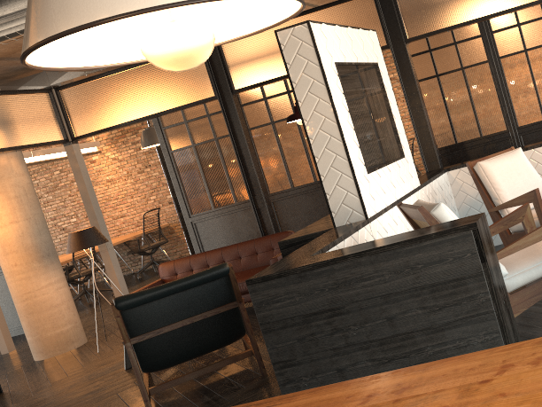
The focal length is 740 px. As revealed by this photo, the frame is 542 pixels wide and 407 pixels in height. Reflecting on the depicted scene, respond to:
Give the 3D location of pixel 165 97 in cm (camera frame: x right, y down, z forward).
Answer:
(-107, -115, 872)

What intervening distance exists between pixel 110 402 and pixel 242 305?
140cm

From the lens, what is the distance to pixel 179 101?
8.66 m

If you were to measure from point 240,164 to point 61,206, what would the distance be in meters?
7.86

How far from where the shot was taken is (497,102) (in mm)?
8179

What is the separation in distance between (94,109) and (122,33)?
8.07m

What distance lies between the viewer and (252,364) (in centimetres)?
557

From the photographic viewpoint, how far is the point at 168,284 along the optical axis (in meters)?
5.09

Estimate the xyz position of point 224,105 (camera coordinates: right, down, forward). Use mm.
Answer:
(-462, -1054, 8438)

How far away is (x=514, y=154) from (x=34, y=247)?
5.21 metres

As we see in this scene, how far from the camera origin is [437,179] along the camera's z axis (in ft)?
21.0

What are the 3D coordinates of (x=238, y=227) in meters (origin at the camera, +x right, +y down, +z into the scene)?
(-0.36, 0.29, 9.86)

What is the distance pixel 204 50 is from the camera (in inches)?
42.3

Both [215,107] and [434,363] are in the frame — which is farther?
[215,107]

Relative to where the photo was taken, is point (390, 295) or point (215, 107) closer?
point (390, 295)

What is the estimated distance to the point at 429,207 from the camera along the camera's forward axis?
155 inches

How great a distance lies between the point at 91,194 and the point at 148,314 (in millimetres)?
4406

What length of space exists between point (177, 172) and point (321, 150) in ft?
17.8

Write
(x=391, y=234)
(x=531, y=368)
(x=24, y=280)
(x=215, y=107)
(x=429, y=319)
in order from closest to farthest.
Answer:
(x=531, y=368), (x=429, y=319), (x=391, y=234), (x=24, y=280), (x=215, y=107)

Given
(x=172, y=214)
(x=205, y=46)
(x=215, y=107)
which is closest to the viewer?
(x=205, y=46)

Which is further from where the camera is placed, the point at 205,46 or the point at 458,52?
the point at 458,52

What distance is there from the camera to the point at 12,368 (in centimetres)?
890

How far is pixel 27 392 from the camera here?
7.36m
